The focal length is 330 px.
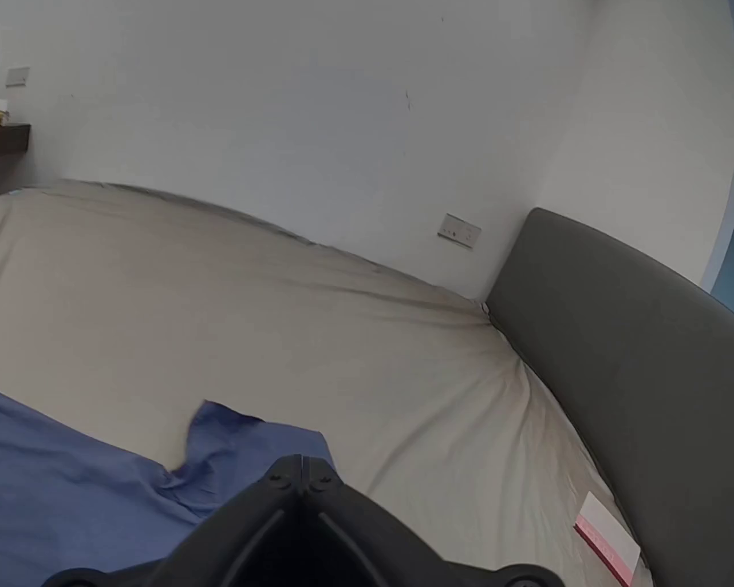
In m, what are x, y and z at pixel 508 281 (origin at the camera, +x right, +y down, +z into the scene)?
(0.598, -0.059, 1.311)

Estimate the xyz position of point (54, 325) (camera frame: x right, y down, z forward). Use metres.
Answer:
(-0.487, 0.039, 0.347)

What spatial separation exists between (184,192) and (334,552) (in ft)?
4.44

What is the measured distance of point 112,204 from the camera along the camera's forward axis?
86.3cm

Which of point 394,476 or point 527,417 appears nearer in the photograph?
point 394,476

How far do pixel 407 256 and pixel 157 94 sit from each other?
1.21 m

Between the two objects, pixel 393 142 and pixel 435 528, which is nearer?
pixel 435 528

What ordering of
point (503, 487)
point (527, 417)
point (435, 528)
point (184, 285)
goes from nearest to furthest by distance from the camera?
point (435, 528) → point (503, 487) → point (184, 285) → point (527, 417)

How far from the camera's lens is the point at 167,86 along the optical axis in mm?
930

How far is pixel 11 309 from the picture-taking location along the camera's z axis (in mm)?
313

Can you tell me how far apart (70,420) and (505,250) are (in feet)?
5.07

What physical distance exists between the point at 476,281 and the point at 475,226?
9.92 inches

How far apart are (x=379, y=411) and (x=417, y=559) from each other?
49.0cm

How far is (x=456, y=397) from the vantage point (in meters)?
0.66

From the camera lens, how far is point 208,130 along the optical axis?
3.409 ft

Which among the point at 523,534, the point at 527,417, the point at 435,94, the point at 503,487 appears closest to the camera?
the point at 523,534

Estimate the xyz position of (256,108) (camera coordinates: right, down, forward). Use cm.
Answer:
(-37.2, -69.5, 103.8)

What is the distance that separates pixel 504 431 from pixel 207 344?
24.09 inches

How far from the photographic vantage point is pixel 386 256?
1.35m

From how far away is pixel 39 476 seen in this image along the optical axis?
173 millimetres

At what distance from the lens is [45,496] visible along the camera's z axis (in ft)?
0.53

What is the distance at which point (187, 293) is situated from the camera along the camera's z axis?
593mm

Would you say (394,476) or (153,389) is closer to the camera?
(153,389)
